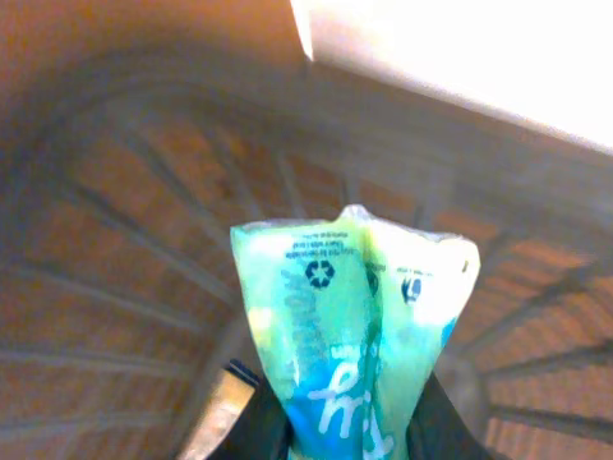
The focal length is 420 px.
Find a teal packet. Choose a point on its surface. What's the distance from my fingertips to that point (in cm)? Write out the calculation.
Where the fingertips would meet: at (350, 378), depth ≈ 9.5 cm
Teal packet: at (345, 330), depth ≈ 6.9 cm
Forward = object depth - fingertip depth = 6.9 - 9.5 = -2.6 cm
Right of the fingertips ≈ -0.1 cm
Down from the fingertips ≈ -1.7 cm
Distance = sqrt(forward^2 + right^2 + down^2) = sqrt((-2.6)^2 + (-0.1)^2 + (-1.7)^2) = 3.1 cm
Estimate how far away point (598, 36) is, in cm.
36.3
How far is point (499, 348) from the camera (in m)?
0.386
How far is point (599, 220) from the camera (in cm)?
42.3
